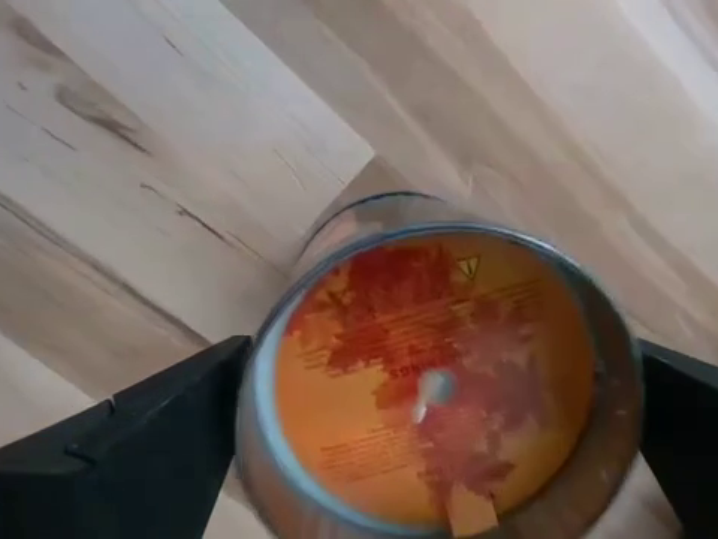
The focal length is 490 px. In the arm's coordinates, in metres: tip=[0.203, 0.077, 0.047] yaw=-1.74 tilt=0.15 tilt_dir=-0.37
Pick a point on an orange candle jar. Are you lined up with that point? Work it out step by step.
Orange candle jar: pixel (430, 373)
Where the gripper would land: (443, 352)
Gap right in the picture ≈ -0.004 m
Gap up in the picture ≈ -0.002 m
Picture right, in the arm's axes = (cos(yaw), sin(yaw)) = (cos(-1.74), sin(-1.74)) = (-0.168, -0.986)
Picture up, in the arm's axes = (-sin(yaw), cos(yaw)) = (0.986, -0.168)
Move = gap right * picture right + gap up * picture up = -0.004 * (-0.168, -0.986) + (-0.002) * (0.986, -0.168) = (-0.001, 0.004) m
Goal = tip + move = (0.203, 0.077) + (-0.001, 0.004) = (0.202, 0.081) m
Distance to move = sqrt((-0.001)^2 + 0.004^2) = 0.004 m
Lined up (within 0.02 m)? 0.004 < 0.02, so yes
